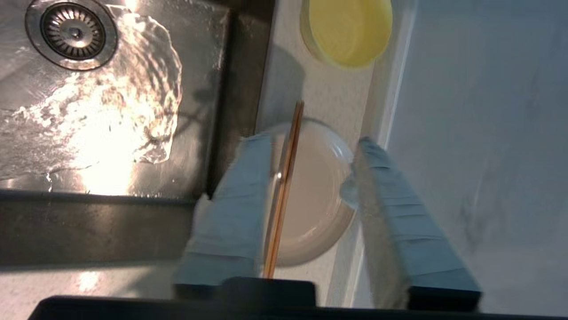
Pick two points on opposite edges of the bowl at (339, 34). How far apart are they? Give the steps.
Physical size ≈ 11.7 cm
Edge pixels: (301, 34), (390, 34)
Apparent size = 390 - 301 = 89 px
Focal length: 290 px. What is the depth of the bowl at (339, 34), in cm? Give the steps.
Distance from the camera = focal length * physical size / apparent size = 290 * 11.7 / 89 = 38.1 cm
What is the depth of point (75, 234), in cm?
40.0
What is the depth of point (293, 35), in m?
0.368
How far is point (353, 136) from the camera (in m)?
0.420
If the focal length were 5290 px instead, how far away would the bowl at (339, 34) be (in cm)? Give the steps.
Distance from the camera = focal length * physical size / apparent size = 5290 * 11.7 / 89 = 695.4 cm
